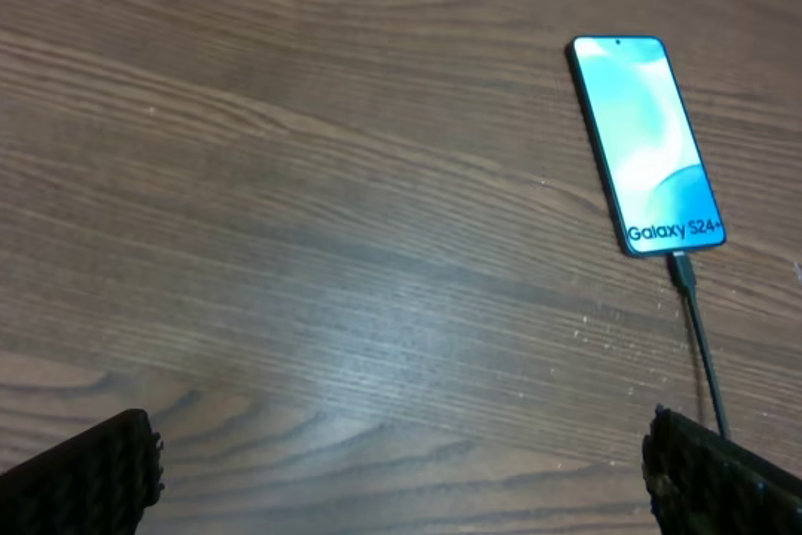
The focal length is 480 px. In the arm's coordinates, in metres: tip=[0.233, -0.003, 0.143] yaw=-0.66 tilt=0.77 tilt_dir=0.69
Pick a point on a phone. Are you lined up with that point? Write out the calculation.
Phone: at (663, 202)
Spot straight below the gripper: (318, 421)
Offset right in the image ≈ 0.211 m
Offset up in the image ≈ 0.136 m
Image right, in the arm's axes = (cos(yaw), sin(yaw)) = (cos(-0.66), sin(-0.66)) = (0.790, -0.613)
Image up, in the arm's axes = (-sin(yaw), cos(yaw)) = (0.613, 0.790)
Move = offset right * image right + offset up * image up = 0.211 * (0.790, -0.613) + 0.136 * (0.613, 0.790) = (0.250, -0.022) m
Goal = tip + move = (0.233, -0.003) + (0.250, -0.022) = (0.483, -0.025) m
Length of the move = sqrt(0.250^2 + (-0.022)^2) = 0.251 m
Lined up (within 0.02 m)? 0.251 >= 0.02, so no
